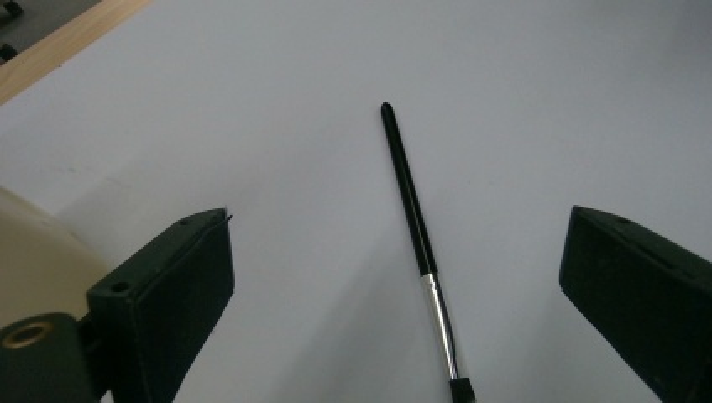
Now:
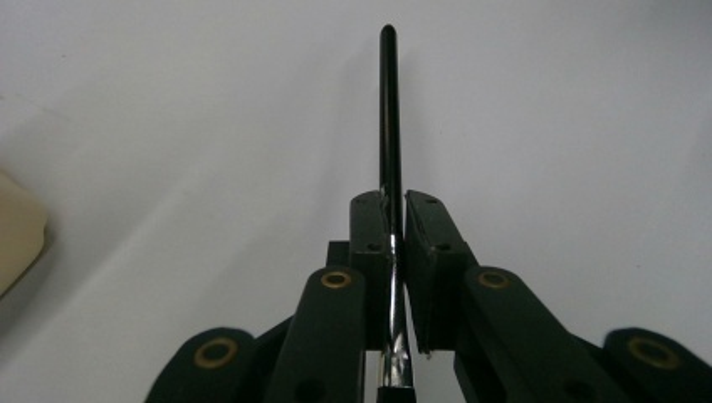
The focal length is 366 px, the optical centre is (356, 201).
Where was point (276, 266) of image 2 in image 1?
[319, 317]
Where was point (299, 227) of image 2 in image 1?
[340, 279]
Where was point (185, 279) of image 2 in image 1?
[233, 332]
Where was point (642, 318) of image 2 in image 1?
hidden
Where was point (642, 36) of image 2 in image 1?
[645, 94]
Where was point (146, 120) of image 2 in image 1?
[197, 185]
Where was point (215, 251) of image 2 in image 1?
[261, 304]
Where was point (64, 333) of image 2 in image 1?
hidden
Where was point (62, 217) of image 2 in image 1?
hidden
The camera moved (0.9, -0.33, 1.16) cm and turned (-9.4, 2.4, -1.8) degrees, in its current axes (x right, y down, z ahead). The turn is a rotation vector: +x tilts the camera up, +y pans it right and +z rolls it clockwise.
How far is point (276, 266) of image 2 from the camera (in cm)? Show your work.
In image 1: (319, 317)
Lens distortion: small
With the camera's turn undone = (319, 317) rotated by (9.4, -2.4, 1.8) degrees = (302, 253)
Parallax in x = 302 - 276 = 26 px
Pixels from centre = 302 - 356 = -54 px
Depth = (focal length * move right - pixels from centre * move ahead) / parallax = (366 * 0.9 - (-54) * 1.16) / 26 = (329.4 - (-62.64)) / 26 = 392.04 / 26 = 15.1 cm
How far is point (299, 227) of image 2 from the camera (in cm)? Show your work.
In image 1: (340, 279)
Lens distortion: small
With the camera's turn undone = (340, 279) rotated by (9.4, -2.4, 1.8) degrees = (324, 217)
Parallax in x = 324 - 299 = 25 px
Pixels from centre = 324 - 356 = -32 px
Depth = (focal length * move right - pixels from centre * move ahead) / parallax = (366 * 0.9 - (-32) * 1.16) / 25 = (329.4 - (-37.12)) / 25 = 366.52 / 25 = 14.7 cm
